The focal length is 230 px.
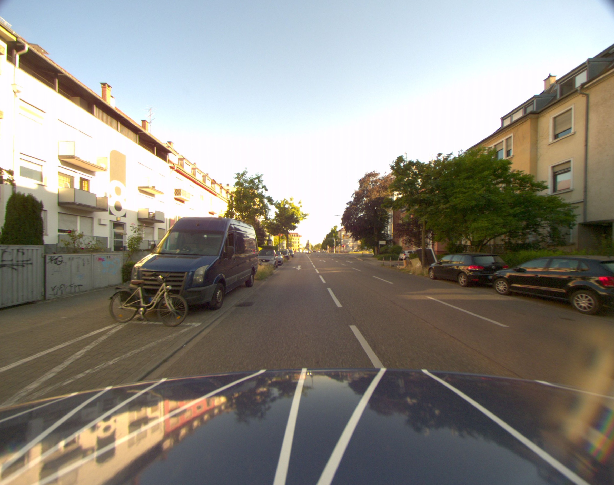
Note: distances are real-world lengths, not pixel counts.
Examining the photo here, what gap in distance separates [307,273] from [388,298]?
8.27 m

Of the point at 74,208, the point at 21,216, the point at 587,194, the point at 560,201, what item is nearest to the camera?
the point at 21,216

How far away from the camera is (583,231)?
15.0m

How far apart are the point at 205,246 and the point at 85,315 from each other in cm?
330

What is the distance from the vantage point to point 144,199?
21346mm

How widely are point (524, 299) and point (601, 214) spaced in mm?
12501

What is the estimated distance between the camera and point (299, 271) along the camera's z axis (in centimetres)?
1717

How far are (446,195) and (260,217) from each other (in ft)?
39.1

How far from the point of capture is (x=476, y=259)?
985 centimetres

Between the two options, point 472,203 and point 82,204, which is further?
point 82,204

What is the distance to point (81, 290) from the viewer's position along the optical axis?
7412 millimetres

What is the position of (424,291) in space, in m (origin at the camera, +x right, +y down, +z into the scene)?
(4.72, 1.98, 9.34)

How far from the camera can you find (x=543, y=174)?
17.9 metres

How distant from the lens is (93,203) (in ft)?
49.2

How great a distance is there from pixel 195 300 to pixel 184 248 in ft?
9.43

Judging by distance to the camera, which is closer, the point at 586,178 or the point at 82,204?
the point at 82,204

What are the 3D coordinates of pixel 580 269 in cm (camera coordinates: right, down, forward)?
(706, 71, 607)

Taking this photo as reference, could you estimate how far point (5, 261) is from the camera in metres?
5.53

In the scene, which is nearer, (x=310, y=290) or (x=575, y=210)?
(x=310, y=290)

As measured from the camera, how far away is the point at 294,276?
1435 centimetres

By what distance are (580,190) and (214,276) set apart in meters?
22.8

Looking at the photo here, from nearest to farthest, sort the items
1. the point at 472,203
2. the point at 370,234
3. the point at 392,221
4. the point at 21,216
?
1. the point at 21,216
2. the point at 472,203
3. the point at 370,234
4. the point at 392,221

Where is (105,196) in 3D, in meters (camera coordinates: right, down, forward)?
(-14.72, -3.34, 17.05)
